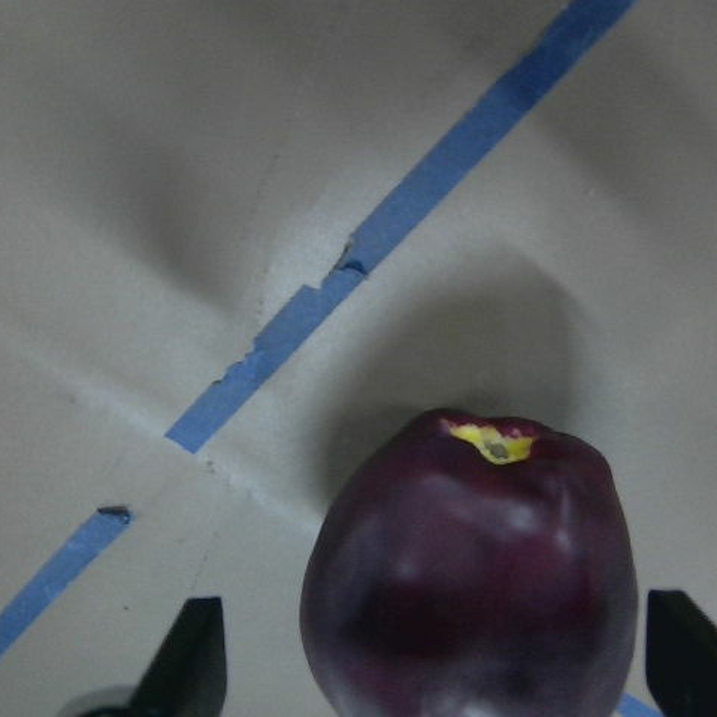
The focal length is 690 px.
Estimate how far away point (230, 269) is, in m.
0.16
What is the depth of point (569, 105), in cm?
14.8
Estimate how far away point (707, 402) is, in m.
0.19
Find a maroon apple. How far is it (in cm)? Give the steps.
Position in the image: (471, 590)
Edge pixels: (309, 563), (632, 563)
Span in the image = 632 - 309 = 323 px
Actual span: about 7.2 cm
Depth = focal length * actual span / span in the image = 690 * 7.2 / 323 = 15.4 cm
